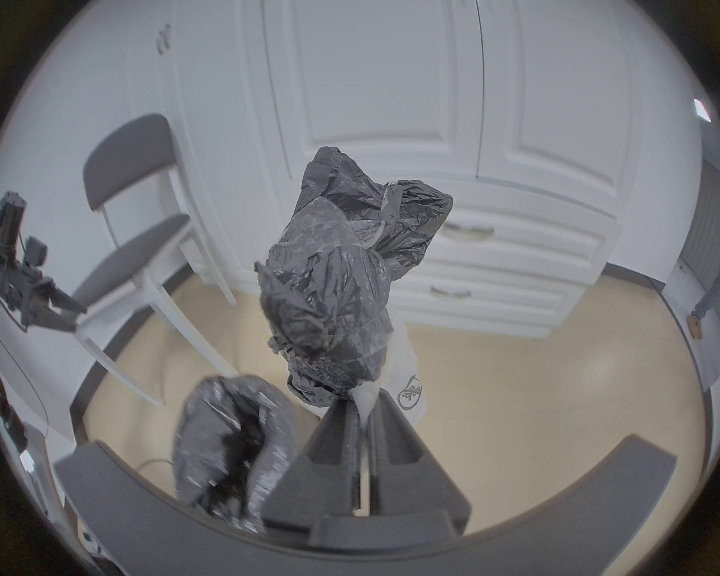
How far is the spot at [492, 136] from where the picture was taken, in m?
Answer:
0.244 metres
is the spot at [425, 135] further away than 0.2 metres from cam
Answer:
yes
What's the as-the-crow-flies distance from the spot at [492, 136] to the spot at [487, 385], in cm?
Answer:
57.7 centimetres
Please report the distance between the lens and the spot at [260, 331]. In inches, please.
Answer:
25.7 inches
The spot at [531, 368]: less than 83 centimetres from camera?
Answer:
yes
